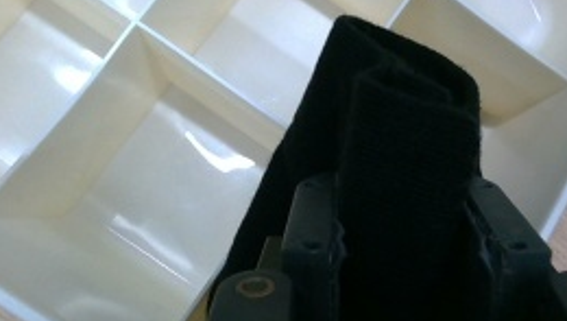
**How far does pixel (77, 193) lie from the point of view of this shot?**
Around 17 centimetres.

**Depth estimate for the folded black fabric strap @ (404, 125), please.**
Close to 8 centimetres.

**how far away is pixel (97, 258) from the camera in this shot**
16 centimetres, roughly.

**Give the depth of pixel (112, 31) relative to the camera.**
It's roughly 17 centimetres from the lens.

